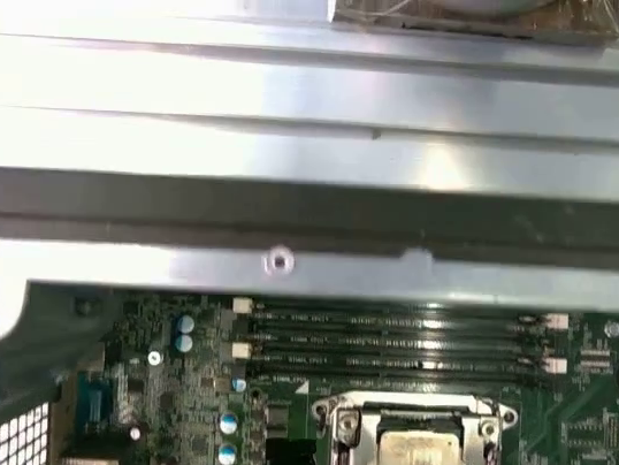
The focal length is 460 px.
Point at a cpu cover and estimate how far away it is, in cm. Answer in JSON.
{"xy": [411, 408], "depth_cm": 22.2}
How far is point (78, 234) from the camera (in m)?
0.075
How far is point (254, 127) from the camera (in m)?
0.253
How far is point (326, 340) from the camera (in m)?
0.223
